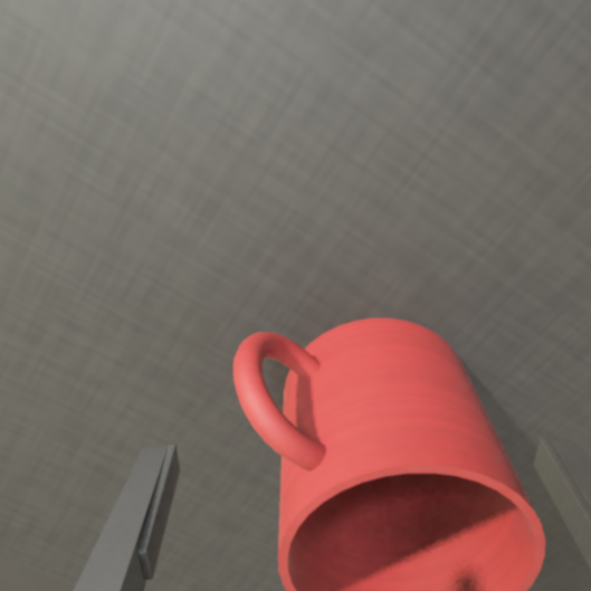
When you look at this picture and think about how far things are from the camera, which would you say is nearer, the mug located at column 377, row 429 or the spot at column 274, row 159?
The mug located at column 377, row 429
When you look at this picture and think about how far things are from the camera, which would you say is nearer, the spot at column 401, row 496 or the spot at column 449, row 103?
The spot at column 449, row 103
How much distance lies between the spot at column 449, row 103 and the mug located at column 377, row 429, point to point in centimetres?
11.7 centimeters
